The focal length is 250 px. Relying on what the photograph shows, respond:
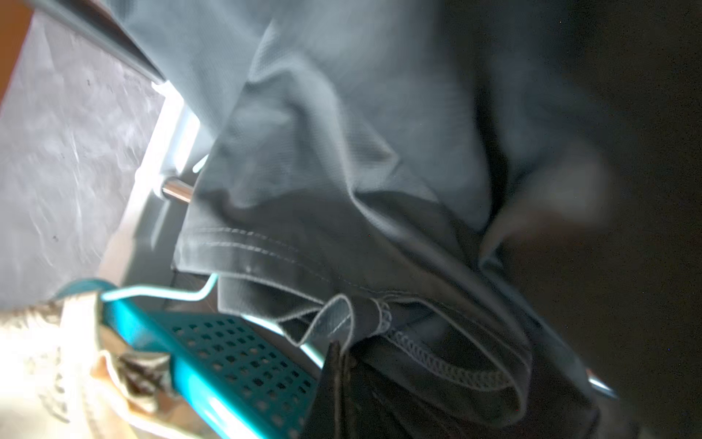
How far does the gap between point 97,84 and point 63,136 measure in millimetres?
76

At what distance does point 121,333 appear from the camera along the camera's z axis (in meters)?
0.105

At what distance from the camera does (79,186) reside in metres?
0.288

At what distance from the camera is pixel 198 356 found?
98mm

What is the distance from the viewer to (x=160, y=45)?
0.435 feet

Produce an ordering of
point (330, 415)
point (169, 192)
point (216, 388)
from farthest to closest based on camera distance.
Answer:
1. point (169, 192)
2. point (216, 388)
3. point (330, 415)

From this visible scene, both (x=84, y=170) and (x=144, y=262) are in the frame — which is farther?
(x=84, y=170)

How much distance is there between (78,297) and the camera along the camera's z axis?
10.7 centimetres

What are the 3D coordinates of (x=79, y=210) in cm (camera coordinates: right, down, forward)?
(-30.5, -0.4, 28.3)

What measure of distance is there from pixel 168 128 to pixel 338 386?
0.223m

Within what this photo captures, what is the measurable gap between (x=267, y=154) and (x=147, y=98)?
26.2 centimetres

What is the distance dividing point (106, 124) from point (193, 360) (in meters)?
0.328

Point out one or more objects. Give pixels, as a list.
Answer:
- light-blue wire hanger [159, 293]

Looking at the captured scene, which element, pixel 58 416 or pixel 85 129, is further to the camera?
pixel 85 129

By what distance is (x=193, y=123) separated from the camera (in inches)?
8.32

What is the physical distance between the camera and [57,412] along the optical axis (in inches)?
3.84

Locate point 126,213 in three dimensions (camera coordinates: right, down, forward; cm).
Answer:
(-17.9, 0.0, 20.3)

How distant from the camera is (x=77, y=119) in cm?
30.0
